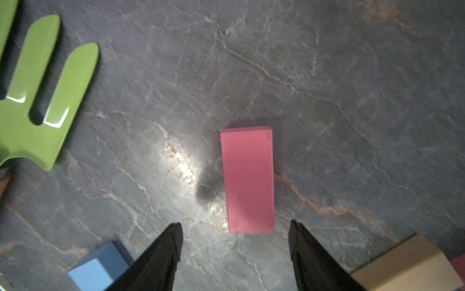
vertical error from the gripper axis to the pink block at (247,179), wrist view: Up 28 mm
measured depth of the pink block at (247,179): 93 mm
